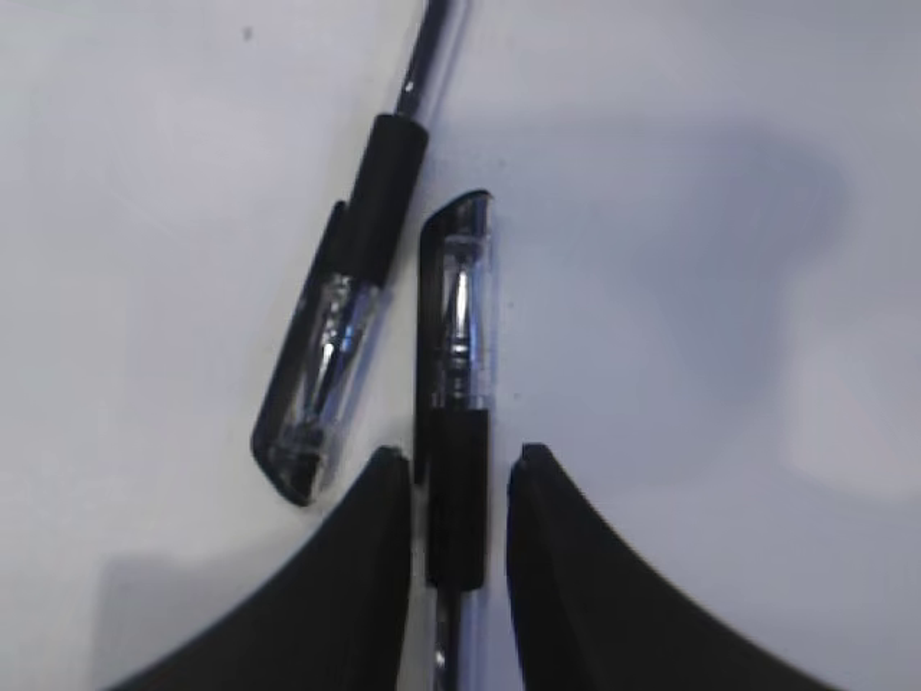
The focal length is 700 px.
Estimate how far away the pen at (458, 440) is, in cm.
11.7
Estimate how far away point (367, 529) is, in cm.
8.9
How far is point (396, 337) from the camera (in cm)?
12.5
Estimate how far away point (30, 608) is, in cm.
11.2
